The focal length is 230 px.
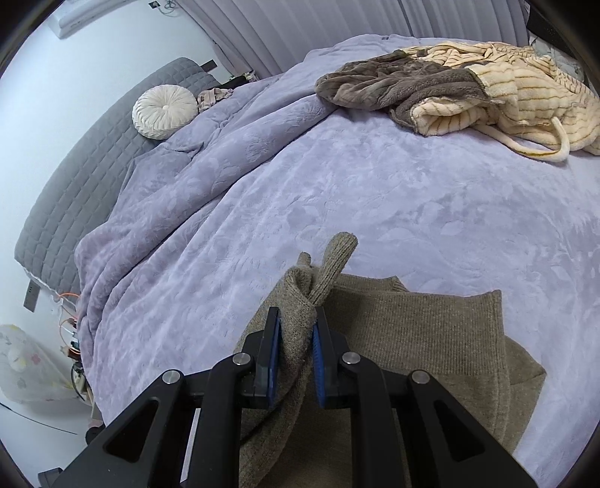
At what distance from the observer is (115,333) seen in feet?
1.44

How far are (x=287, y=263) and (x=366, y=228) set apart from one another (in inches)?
4.26

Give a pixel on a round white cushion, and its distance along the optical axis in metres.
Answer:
(165,111), 0.886 metres

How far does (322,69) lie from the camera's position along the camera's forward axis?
62.4cm

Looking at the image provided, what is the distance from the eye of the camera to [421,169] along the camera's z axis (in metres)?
0.26

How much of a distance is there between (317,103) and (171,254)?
471 millimetres

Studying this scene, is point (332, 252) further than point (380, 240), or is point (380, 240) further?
point (380, 240)

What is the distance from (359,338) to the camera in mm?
205

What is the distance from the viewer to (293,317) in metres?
0.12

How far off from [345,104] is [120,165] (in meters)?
1.10

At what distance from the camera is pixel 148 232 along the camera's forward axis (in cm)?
46.6

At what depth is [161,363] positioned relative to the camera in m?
0.32

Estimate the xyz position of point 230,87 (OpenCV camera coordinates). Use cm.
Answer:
(-37.4, -100.0, 105.4)

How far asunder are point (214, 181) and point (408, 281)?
1.380 ft

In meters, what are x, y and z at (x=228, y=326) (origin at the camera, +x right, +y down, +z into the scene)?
(-0.088, 0.094, 0.297)

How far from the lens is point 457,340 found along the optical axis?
0.510 ft

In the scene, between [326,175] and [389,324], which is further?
[326,175]

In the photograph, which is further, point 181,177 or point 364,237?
point 181,177

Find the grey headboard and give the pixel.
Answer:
(75,180)
